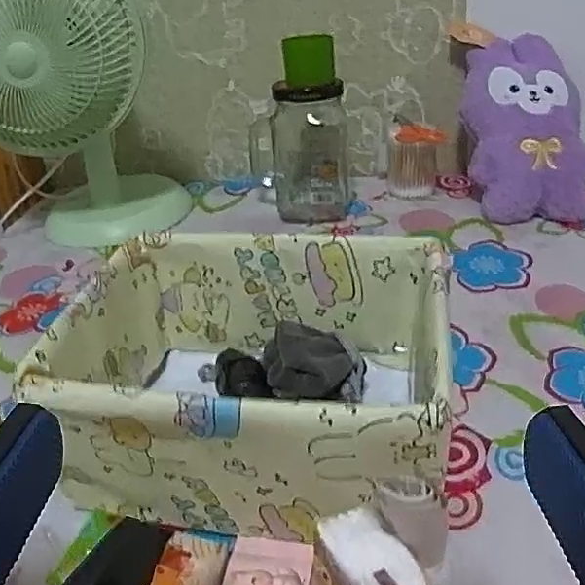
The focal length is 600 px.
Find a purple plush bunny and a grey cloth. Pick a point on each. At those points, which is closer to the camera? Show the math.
Purple plush bunny: pixel (531, 164), depth ≈ 56.0 cm
Grey cloth: pixel (305, 361), depth ≈ 31.6 cm
Comparison: 31.6 < 56.0
Answer: grey cloth
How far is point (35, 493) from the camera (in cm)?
9.7
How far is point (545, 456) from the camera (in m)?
0.103
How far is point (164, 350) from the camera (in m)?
0.400
